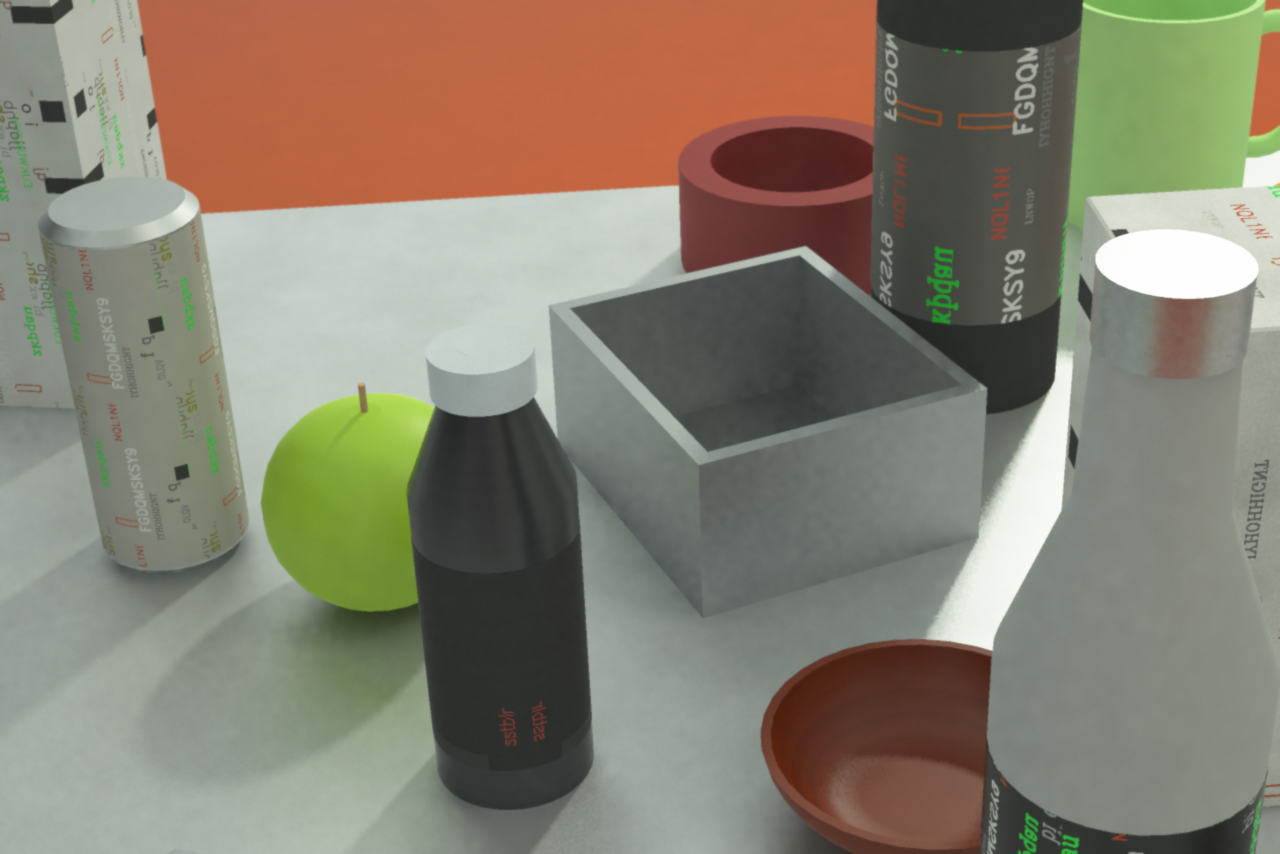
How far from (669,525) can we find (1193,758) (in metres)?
0.307

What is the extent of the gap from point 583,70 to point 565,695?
245.6 centimetres

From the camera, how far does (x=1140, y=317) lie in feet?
1.238

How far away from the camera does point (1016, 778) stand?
1.410 feet

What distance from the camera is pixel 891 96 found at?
2.476 feet

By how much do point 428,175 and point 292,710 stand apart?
2.051m

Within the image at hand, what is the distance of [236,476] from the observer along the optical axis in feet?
2.376

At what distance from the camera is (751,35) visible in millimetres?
3080

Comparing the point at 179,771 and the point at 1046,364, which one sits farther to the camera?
the point at 1046,364

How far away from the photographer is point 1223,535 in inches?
15.85

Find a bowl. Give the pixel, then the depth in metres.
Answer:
(885,746), 0.618 metres

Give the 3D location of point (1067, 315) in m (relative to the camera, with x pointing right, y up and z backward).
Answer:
(0.184, 0.048, -0.871)

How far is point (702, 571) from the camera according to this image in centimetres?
67.7

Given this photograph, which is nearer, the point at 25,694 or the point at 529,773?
the point at 529,773

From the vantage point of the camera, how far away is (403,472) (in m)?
0.659

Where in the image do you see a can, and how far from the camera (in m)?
(146,371), 0.678 m

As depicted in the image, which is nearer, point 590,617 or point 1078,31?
point 590,617

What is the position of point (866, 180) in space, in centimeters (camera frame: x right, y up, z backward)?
(9.9, 10.8, -88.4)

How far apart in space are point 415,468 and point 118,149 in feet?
0.992
